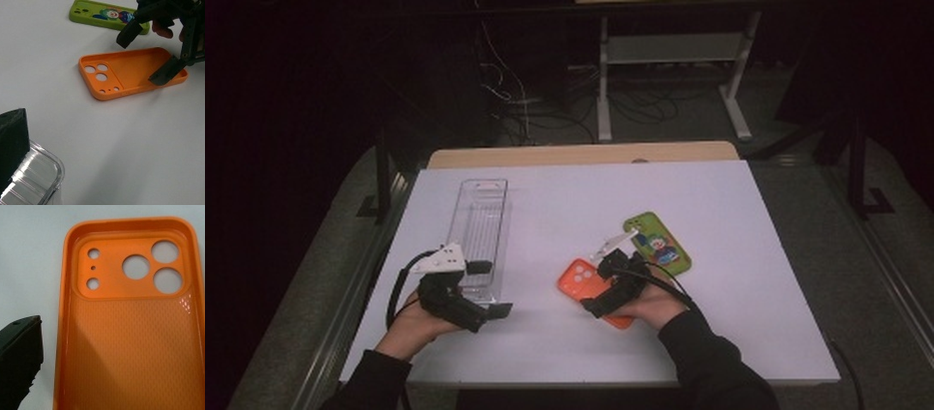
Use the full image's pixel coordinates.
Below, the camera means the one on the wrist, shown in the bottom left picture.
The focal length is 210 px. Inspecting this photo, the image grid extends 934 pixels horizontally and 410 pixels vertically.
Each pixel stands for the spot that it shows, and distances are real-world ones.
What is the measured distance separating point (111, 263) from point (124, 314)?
34 millimetres

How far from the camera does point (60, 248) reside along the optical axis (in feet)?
0.463

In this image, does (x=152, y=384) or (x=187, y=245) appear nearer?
(x=152, y=384)

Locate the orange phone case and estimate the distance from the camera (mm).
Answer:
(134, 339), 113 mm

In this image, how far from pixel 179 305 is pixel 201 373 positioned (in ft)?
0.124

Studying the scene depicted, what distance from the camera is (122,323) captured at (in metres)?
0.116

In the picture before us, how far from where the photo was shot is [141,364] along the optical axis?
10.8 centimetres

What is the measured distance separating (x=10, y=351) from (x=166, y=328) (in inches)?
3.09

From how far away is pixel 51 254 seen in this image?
0.141 m

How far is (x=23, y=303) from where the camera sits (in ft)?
0.432

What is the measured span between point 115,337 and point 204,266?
0.069 metres

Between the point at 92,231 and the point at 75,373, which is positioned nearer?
the point at 75,373

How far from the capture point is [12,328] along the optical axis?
7.8 centimetres

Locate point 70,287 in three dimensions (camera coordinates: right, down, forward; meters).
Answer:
(-0.018, -0.012, 0.127)

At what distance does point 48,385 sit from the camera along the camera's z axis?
11.3 centimetres

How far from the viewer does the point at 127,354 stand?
11.1 cm

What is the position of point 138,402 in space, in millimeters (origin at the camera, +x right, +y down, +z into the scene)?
(18, 47, 103)

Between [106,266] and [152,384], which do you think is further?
[106,266]
